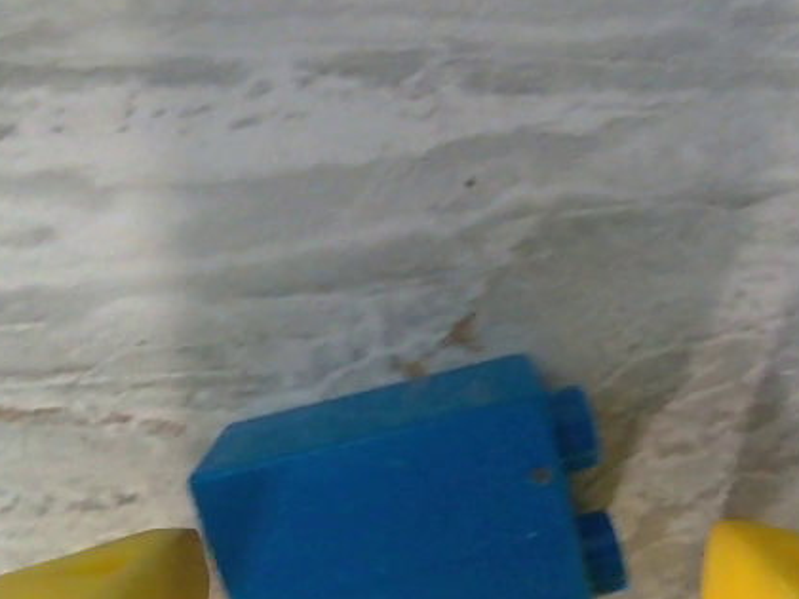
claw tip to the blue lego near (402, 535) distance (cm):
2
